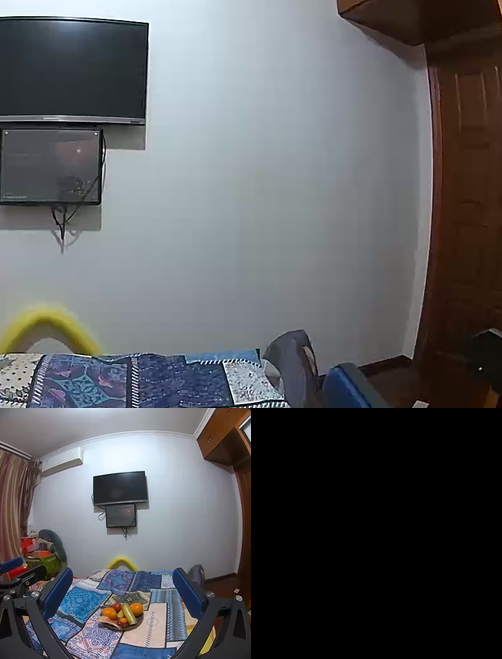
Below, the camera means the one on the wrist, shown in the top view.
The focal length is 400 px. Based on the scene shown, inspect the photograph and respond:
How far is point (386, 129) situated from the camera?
7.165ft

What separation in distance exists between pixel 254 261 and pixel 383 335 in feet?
3.492

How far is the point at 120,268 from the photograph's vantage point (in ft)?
4.944

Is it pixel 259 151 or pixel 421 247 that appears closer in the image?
pixel 259 151

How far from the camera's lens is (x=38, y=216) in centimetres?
135.3

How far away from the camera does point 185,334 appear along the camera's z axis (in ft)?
5.391

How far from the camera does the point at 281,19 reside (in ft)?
6.097

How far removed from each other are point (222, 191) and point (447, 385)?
169.0 cm

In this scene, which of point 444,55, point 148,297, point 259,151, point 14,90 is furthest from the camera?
point 444,55

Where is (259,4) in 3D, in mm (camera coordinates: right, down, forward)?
(84, -980, 1802)

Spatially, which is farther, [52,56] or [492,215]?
[492,215]

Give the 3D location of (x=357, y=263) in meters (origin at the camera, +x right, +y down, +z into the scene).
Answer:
(0.583, 0.302, 2.091)

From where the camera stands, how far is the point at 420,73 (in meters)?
2.329

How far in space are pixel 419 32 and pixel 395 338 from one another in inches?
73.09

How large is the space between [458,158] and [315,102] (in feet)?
3.053

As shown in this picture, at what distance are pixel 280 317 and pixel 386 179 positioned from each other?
98.0 cm

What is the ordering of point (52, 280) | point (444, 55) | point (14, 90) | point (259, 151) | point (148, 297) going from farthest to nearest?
1. point (444, 55)
2. point (259, 151)
3. point (148, 297)
4. point (52, 280)
5. point (14, 90)

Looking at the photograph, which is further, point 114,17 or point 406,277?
point 406,277

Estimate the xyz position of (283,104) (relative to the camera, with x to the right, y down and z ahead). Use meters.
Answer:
(0.166, -0.469, 1.855)

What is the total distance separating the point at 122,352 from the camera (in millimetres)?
1512

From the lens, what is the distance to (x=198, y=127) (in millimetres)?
1655

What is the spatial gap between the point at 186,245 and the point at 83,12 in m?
1.083

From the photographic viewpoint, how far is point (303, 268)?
1921mm
